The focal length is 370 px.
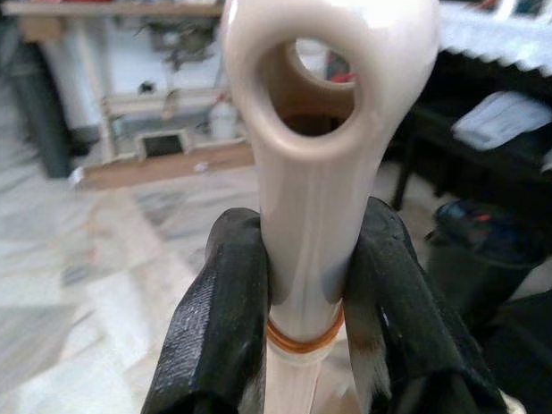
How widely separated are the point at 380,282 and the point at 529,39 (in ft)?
3.977

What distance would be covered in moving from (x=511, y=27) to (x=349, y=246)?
1237mm

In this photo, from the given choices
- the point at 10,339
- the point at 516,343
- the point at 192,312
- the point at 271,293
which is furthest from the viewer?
the point at 10,339

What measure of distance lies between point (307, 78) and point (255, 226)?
0.122ft

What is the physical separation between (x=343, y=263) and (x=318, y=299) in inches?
0.50

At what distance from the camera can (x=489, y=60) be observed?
1.075 metres

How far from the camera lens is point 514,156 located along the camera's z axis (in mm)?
983

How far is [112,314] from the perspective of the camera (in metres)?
1.059

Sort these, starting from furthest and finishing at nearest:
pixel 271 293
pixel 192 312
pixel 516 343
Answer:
pixel 516 343 → pixel 271 293 → pixel 192 312

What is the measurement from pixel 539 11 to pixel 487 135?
1.350 feet

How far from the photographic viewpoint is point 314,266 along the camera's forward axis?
0.076 metres

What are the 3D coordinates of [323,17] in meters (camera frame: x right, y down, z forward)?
(0.007, -0.028, 0.054)

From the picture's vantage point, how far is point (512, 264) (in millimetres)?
888

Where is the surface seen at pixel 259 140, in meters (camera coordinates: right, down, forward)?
(-0.003, -0.011, 0.062)

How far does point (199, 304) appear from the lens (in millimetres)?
67

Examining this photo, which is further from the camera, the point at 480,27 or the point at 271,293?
the point at 480,27

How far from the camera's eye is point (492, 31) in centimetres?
104.8

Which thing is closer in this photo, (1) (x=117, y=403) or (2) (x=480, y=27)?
(1) (x=117, y=403)

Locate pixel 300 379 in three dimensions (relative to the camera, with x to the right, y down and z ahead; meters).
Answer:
(0.008, 0.058, 0.121)

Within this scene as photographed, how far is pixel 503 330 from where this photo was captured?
815mm

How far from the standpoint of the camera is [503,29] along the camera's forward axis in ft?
3.355

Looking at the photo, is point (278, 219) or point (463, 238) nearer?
point (278, 219)

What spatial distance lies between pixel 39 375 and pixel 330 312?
3.616ft
